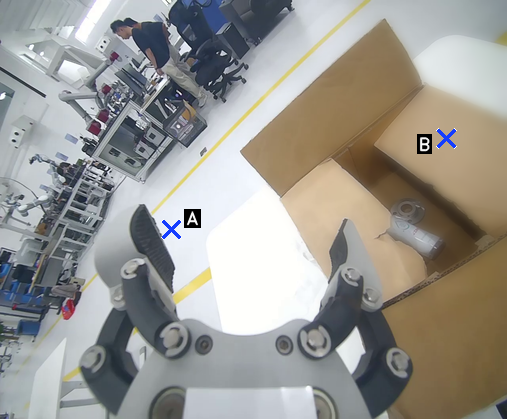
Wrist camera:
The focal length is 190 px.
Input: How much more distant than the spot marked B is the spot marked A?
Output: 6.3 feet
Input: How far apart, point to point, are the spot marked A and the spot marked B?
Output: 7.4 feet
